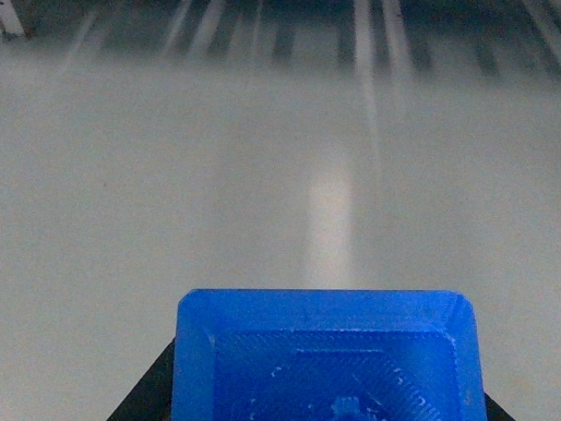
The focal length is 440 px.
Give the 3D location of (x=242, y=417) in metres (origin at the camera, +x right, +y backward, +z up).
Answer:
(-0.005, -0.059, -0.028)

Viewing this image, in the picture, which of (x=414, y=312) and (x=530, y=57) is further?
(x=530, y=57)

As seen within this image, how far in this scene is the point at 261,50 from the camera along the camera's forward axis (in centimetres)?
119.2

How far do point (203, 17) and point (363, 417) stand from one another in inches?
54.74

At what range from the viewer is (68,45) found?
3.897 ft

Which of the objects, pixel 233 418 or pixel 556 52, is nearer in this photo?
pixel 233 418

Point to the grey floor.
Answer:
(239, 177)

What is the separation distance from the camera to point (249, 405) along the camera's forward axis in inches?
2.33

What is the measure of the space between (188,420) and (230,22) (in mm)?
1359

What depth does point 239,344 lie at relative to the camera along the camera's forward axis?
0.202 feet

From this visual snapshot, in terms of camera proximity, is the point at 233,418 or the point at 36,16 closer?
the point at 233,418

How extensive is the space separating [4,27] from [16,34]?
0.030 m

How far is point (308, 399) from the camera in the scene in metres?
0.060

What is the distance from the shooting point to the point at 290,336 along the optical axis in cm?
6.2

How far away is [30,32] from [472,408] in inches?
56.27

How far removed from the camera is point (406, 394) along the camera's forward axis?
6.1 centimetres

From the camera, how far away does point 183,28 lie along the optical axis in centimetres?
125.7

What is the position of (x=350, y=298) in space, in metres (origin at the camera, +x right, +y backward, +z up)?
(0.011, -0.066, -0.013)
